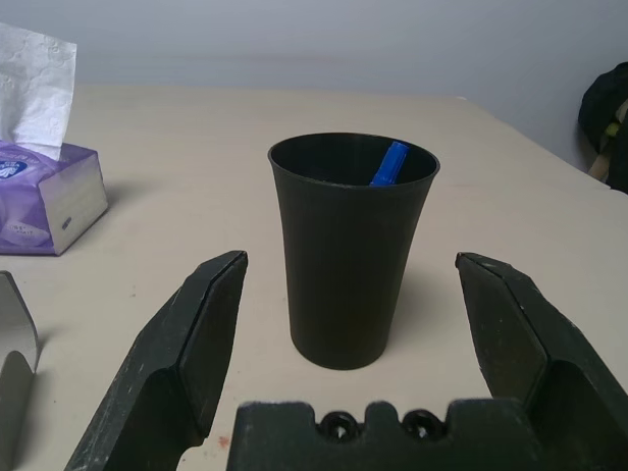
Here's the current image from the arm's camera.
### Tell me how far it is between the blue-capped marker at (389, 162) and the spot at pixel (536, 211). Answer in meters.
0.28

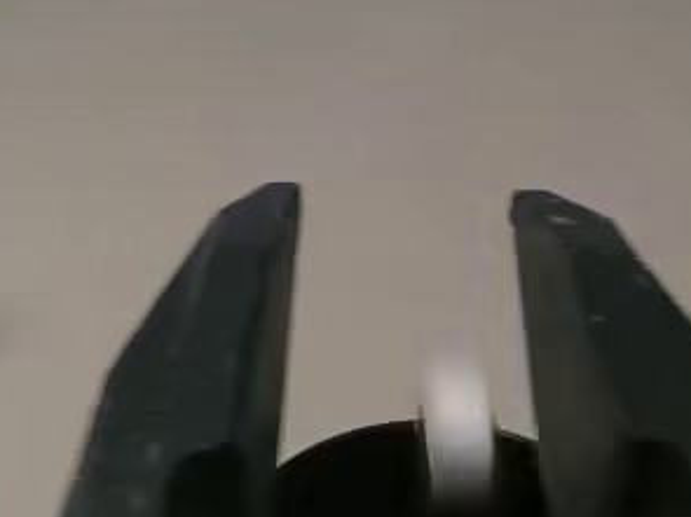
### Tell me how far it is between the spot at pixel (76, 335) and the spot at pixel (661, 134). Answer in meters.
0.37

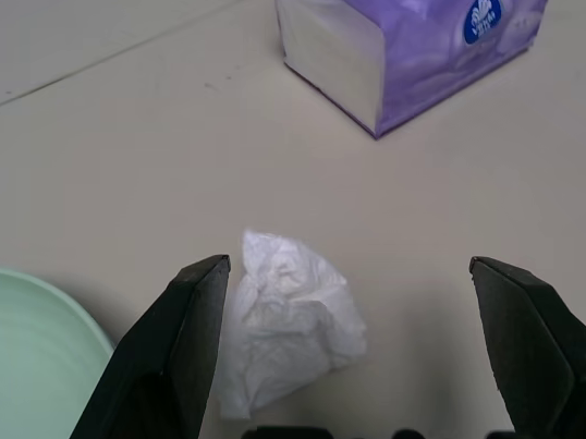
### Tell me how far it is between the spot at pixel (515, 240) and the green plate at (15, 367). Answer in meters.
0.20

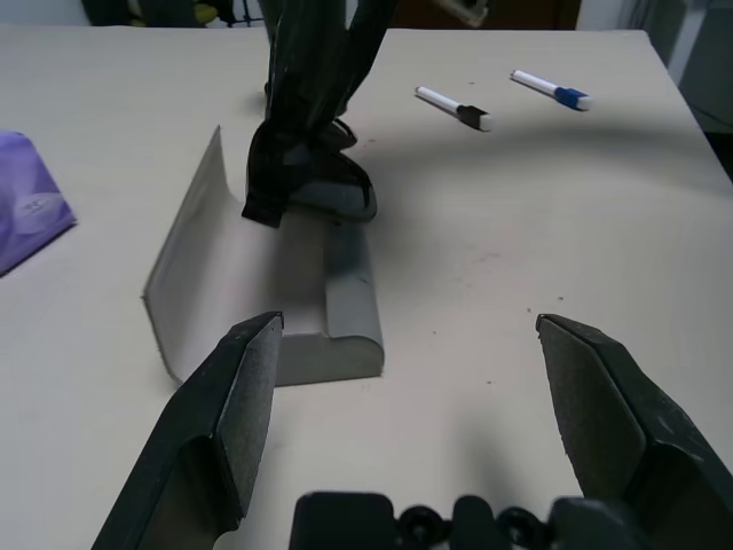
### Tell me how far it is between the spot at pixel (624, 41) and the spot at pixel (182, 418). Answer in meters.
0.67

